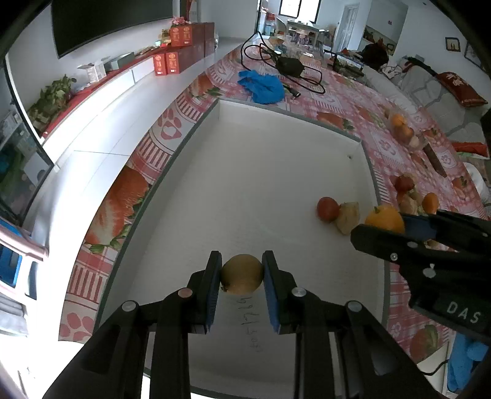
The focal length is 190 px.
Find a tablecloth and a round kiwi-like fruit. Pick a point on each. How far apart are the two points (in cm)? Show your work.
Tablecloth: at (395, 147), depth ≈ 28.7 cm
Round kiwi-like fruit: at (242, 273), depth ≈ 10.3 cm
Gap in the image plane ≈ 37.3 cm
Depth gap = 28.7 - 10.3 = 18.4 cm
Straight-line distance = √(gap in the image plane² + depth gap²) = √(37.3² + 18.4²) = 41.6 cm
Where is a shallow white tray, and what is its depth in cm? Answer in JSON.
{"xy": [245, 172], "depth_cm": 19.7}
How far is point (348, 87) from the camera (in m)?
0.438
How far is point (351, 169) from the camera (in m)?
0.220
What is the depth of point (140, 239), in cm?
13.4
